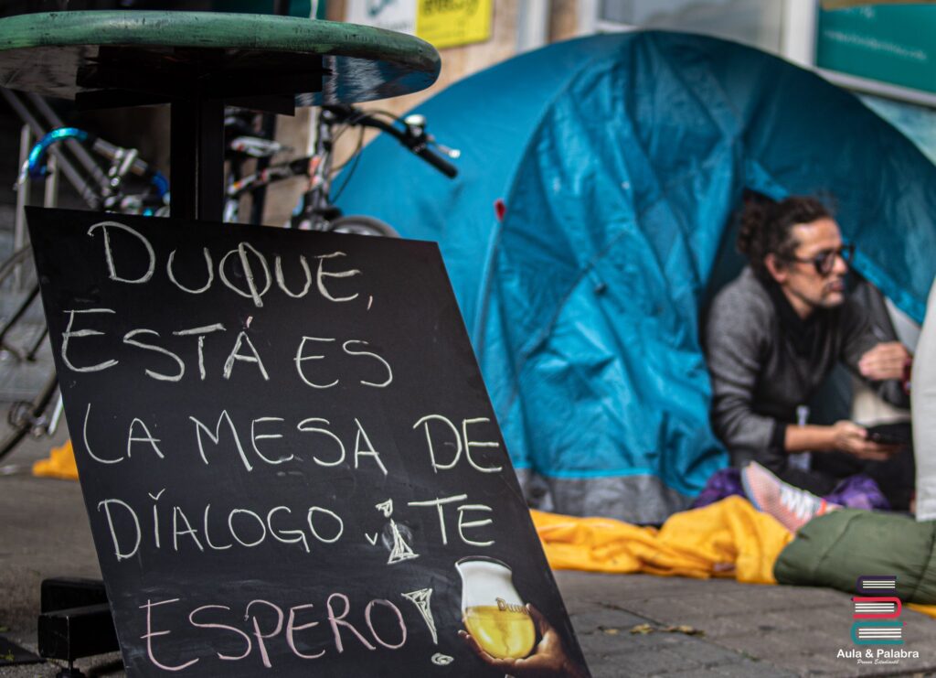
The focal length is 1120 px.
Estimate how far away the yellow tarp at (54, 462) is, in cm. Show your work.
Endpoints: (31, 470), (77, 470)
Real size: about 20.2 cm
Apparent size = 77 - 31 = 46 px
Depth = focal length * real size / apparent size = 1120 * 20.2 / 46 = 491.8 cm
